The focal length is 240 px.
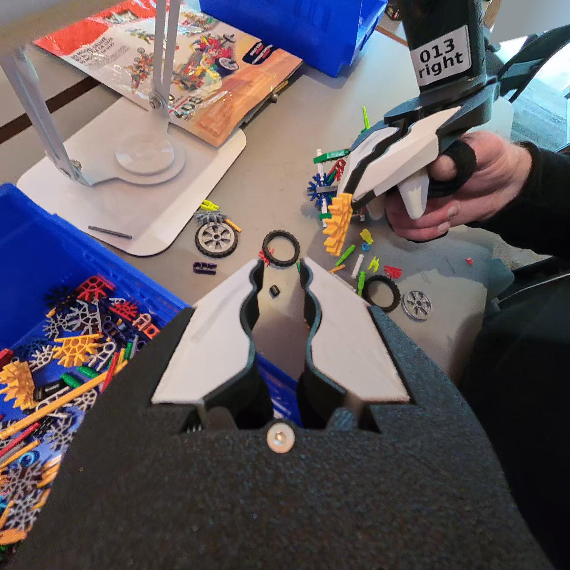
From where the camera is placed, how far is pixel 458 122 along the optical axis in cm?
14.7

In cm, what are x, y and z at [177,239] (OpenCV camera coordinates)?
(-11.7, -4.9, 25.9)

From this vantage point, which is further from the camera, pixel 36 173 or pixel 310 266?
pixel 36 173

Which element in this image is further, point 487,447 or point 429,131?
point 429,131

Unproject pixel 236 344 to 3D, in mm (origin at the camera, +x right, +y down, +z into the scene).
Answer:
(-16, 20, 78)

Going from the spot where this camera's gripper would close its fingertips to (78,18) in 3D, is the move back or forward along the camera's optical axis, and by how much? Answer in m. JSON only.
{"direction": "back", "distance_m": 0.018}

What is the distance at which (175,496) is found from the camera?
0.043 metres

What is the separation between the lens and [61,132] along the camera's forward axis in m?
0.280

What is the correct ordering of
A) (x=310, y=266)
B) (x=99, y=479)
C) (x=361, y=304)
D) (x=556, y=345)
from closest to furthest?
1. (x=99, y=479)
2. (x=361, y=304)
3. (x=310, y=266)
4. (x=556, y=345)

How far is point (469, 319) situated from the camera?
0.291 metres

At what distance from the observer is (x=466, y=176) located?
0.169 m

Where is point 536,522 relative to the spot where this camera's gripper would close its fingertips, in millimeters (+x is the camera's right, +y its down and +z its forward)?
(171, 178, 11)

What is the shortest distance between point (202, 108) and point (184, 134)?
45mm

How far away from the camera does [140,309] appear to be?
220 mm

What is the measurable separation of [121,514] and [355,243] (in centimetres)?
30.0

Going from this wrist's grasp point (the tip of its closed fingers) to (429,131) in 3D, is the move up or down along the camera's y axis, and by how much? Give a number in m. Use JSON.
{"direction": "up", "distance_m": 0.081}

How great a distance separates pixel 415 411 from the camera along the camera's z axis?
0.060m

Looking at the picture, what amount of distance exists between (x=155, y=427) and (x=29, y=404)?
0.680 feet

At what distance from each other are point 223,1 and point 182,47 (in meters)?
0.121

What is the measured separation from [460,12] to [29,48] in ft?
1.648

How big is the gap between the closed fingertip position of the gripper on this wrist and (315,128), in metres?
0.312

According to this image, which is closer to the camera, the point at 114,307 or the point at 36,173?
the point at 114,307

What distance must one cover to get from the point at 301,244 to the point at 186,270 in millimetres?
133

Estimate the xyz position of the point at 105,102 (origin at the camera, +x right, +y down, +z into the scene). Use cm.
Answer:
(-23.3, -23.6, 31.0)

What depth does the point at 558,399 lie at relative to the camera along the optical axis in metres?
0.179

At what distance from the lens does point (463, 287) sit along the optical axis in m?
0.307

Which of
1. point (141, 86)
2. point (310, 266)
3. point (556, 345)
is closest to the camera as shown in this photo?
point (310, 266)
